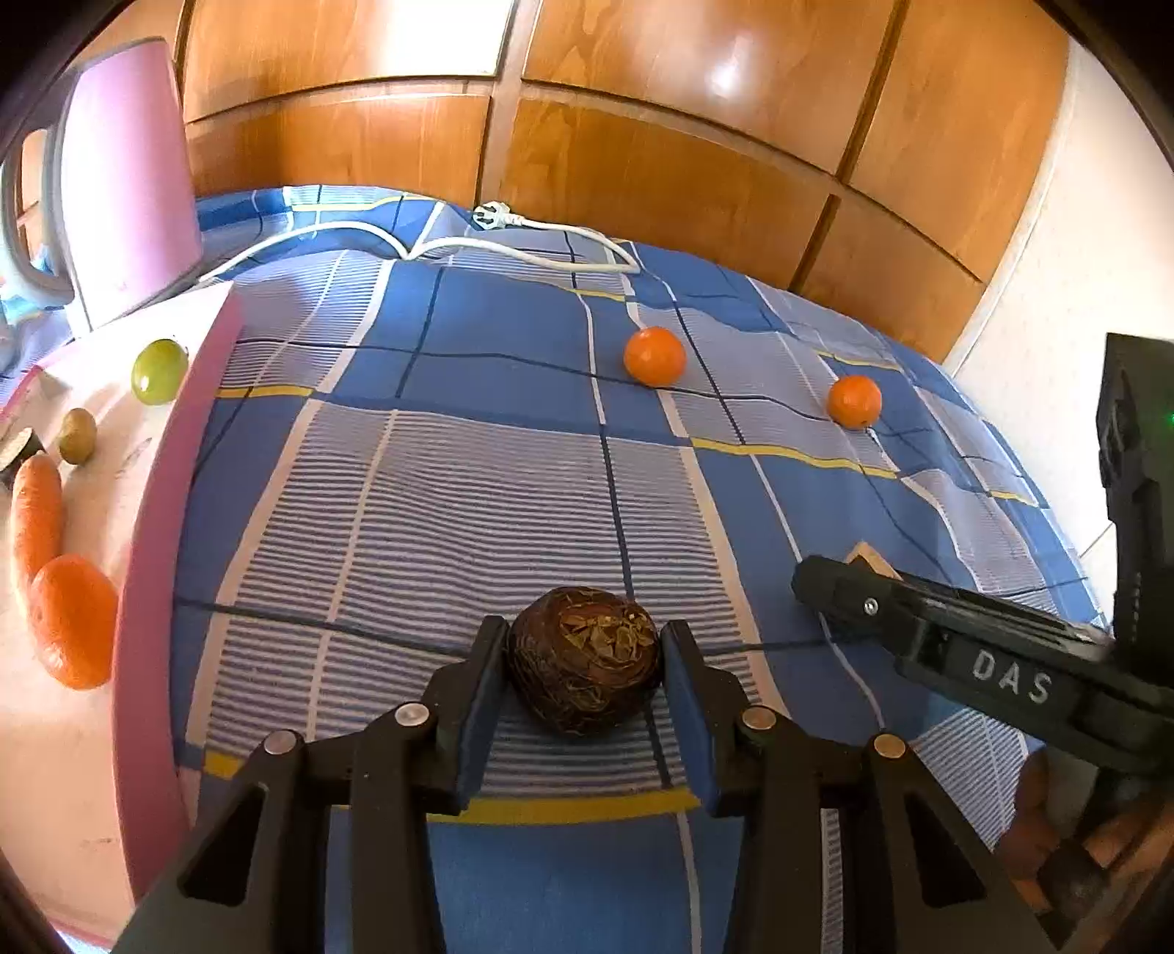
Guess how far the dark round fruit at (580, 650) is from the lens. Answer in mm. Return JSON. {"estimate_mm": 103}
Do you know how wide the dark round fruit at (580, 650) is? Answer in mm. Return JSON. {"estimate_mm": 39}
